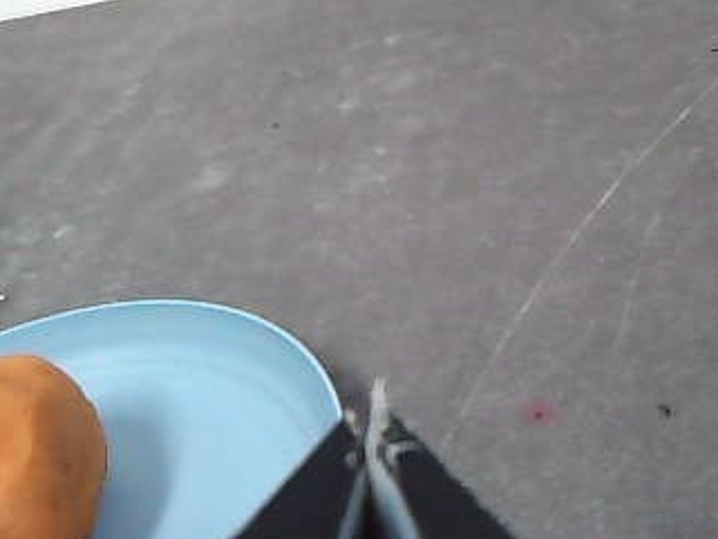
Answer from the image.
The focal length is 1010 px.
(1) Along the viewing direction, how far away is the spot at (258, 412) in centimeters? Round it.
Solution: It's roughly 33 cm from the lens.
(2) Which is the closer of the two, the spot at (593, 188) or the spot at (274, 139)?
Solution: The spot at (593, 188) is nearer.
(3) What's the camera depth reading for the spot at (575, 334) in centimeters? Round it.
Solution: 33 cm or so.
(4) Kindly provide the distance between the spot at (575, 334) and the spot at (638, 153). [centimeters] Round it.
Solution: They're about 12 cm apart.
(5) How far is the spot at (381, 233) from me, looking through this camera in centimeters? Round it.
Solution: Looks like 42 cm.
